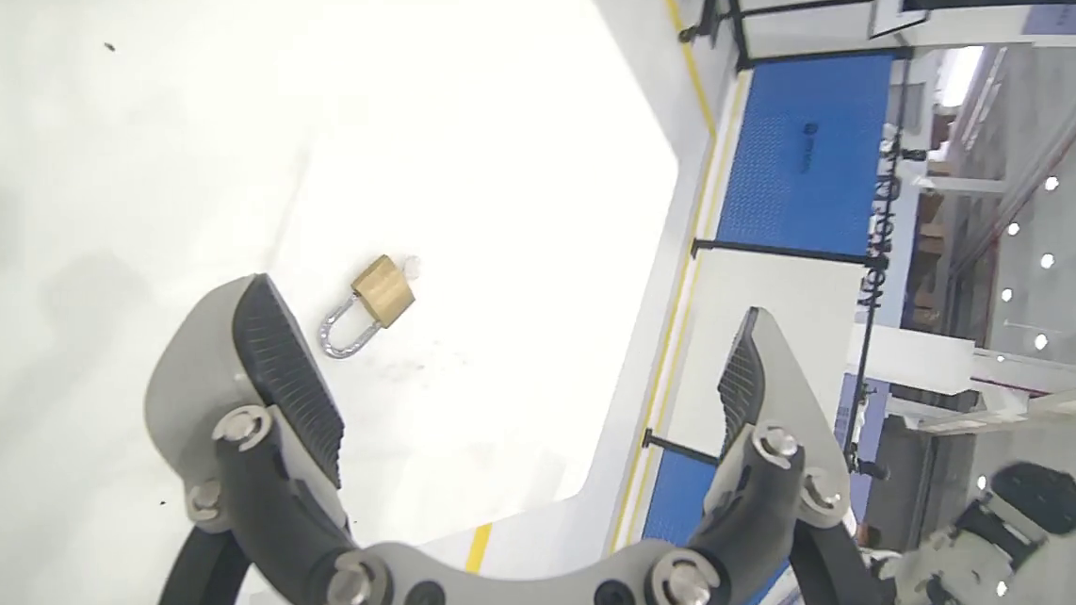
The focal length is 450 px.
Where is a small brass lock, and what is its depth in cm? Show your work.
Position in the image: (383, 289)
Opposite edges: (323, 351), (416, 258)
Apparent span = sqrt((416 - 323)^2 + (351 - 258)^2) = 132 px
Physical span ≈ 9.8 cm
Distance = focal length * physical span / apparent span = 450 * 9.8 / 132 = 33.4 cm
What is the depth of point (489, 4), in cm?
36.9
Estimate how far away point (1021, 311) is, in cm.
471.3
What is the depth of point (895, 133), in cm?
313.6
